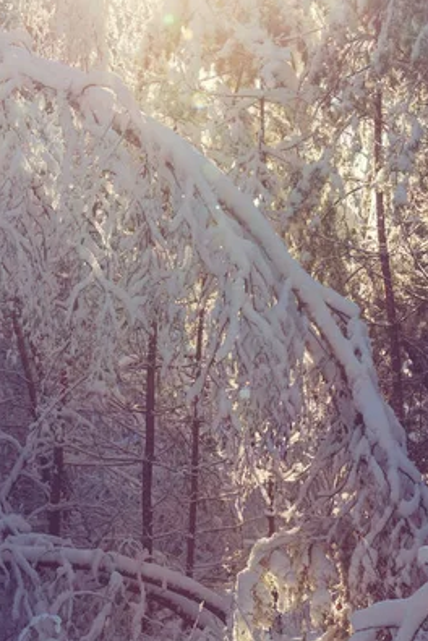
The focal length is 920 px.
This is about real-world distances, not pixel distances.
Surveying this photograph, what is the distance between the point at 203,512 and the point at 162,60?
721 cm

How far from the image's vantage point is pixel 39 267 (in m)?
5.59

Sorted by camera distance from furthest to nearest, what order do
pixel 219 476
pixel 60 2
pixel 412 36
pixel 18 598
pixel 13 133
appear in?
pixel 219 476 → pixel 412 36 → pixel 18 598 → pixel 60 2 → pixel 13 133

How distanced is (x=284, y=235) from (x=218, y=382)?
6553 millimetres

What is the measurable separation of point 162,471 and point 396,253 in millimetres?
5334

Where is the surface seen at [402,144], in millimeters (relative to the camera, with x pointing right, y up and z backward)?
(2151, 2003, -10440)

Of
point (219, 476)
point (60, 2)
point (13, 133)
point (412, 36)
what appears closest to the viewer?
point (13, 133)

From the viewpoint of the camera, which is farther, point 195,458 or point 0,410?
point 0,410

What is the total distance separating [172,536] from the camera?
13.9 m

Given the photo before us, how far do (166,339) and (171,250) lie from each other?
57cm

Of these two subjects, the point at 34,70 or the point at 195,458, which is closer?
the point at 34,70

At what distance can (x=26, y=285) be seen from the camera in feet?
18.2

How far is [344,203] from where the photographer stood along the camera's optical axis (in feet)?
39.5

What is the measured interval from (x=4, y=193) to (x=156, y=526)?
31.7ft

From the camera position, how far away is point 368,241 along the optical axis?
11895 millimetres

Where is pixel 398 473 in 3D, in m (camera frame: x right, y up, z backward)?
(1.16, -0.96, -5.84)

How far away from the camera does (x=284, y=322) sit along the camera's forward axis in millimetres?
5702

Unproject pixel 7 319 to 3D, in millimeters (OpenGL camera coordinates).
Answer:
(-2373, 11, -10644)

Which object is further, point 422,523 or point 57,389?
point 57,389

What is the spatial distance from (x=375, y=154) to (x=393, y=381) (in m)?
2.85

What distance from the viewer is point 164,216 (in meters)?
5.78

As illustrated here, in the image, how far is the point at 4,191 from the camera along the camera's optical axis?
5451mm

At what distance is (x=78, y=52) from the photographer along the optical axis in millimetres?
7228
